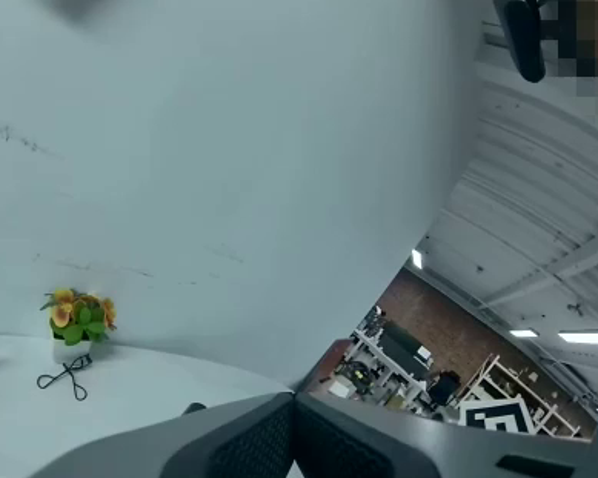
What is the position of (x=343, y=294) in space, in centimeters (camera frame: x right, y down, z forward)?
(22.3, 27.2, 111.6)

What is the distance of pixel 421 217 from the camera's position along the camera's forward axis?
140.6 centimetres

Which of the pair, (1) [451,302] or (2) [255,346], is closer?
(2) [255,346]

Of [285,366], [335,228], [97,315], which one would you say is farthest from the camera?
[285,366]

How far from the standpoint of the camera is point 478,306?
4.19 m

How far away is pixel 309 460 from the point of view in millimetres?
74

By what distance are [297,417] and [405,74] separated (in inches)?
32.98

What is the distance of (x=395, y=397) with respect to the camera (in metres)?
2.65

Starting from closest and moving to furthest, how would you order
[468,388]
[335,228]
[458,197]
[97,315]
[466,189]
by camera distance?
1. [97,315]
2. [335,228]
3. [466,189]
4. [458,197]
5. [468,388]

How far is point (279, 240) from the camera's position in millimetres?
605

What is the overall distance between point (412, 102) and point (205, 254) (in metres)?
0.80

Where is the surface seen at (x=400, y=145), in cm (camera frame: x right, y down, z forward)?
(35.7, -34.3, 78.4)

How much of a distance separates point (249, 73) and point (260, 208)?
26.3 centimetres

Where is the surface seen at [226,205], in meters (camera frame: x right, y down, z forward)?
(-0.141, -0.068, 0.448)

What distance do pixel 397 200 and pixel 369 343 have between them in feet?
9.04

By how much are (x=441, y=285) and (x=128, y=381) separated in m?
5.45

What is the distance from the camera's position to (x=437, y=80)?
2.433ft

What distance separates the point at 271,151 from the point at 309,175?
0.444 ft

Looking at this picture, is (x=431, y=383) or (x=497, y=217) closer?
(x=497, y=217)

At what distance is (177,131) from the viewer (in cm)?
32.5

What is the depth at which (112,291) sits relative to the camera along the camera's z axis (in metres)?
0.35

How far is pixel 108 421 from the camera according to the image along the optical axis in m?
0.23

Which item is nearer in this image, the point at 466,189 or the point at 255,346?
the point at 255,346
